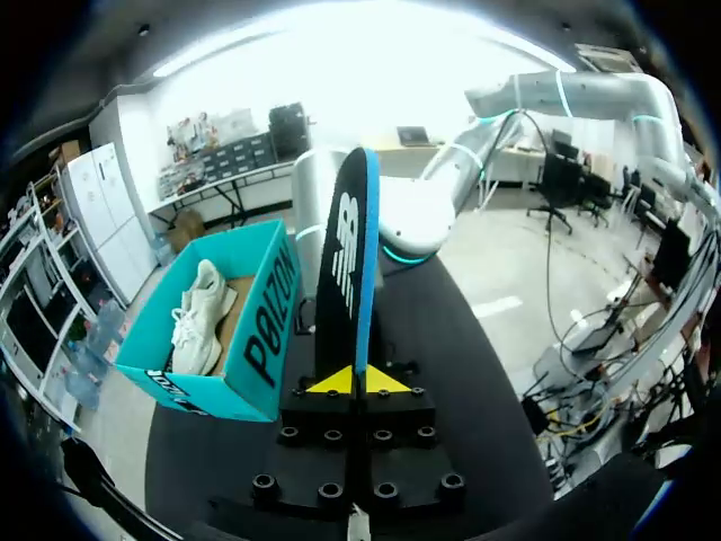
(1) what depth is point x=354, y=302 at
(in inches) Number only.
Solution: 4.8
(2) What distance is point x=541, y=340 from the camera at? (in inches) Number only.
Solution: 44.8
(3) need distance point x=522, y=174 to point x=464, y=307
(in inches) Number only.
Solution: 149.8
(4) How big is the depth gap between point x=491, y=410 and point x=176, y=383? (in inches) Number only.
Solution: 2.7
(5) Which object lies further away from the lens, point x=464, y=307 or point x=373, y=232?
Solution: point x=464, y=307
(6) So how far away from us is point x=522, y=174 in this picture? (in inches) Number only.
Solution: 114.9
